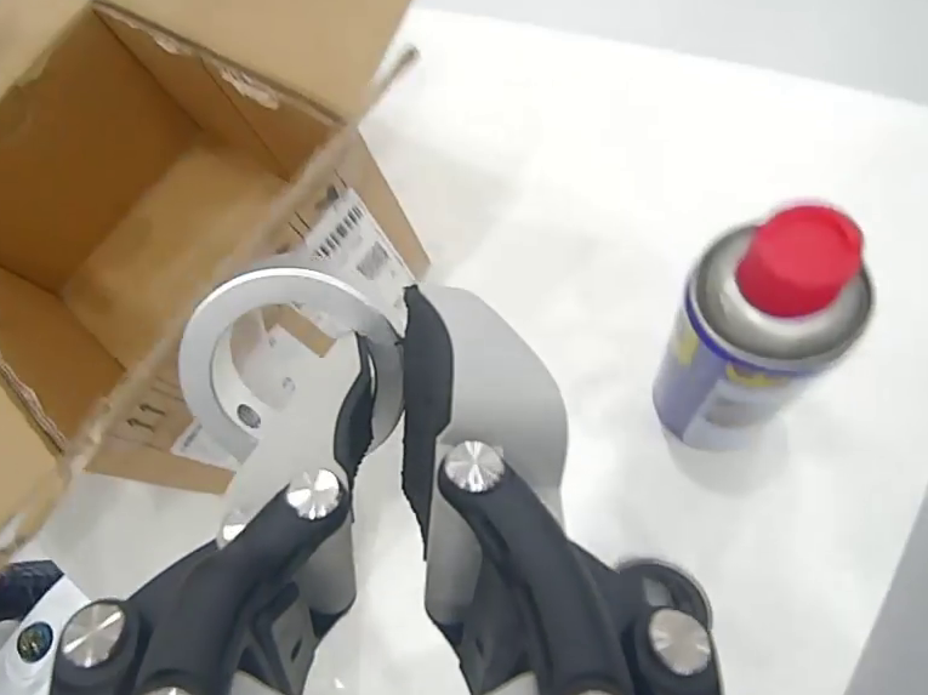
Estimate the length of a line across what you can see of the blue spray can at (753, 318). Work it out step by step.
Physical size ≈ 6.3 cm
Endpoints: (703, 254), (806, 385)
Apparent size = √((806 − 703)² + (385 − 254)²) = 167 px
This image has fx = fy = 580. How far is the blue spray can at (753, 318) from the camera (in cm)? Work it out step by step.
Distance = focal length × physical size / apparent size = 580 × 6.3 / 167 = 21.9 cm
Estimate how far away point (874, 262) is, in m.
0.349
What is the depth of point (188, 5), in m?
0.379
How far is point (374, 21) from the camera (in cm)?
30.5
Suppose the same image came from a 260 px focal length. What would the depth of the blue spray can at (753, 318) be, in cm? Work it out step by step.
Distance = focal length × physical size / apparent size = 260 × 6.3 / 167 = 9.8 cm
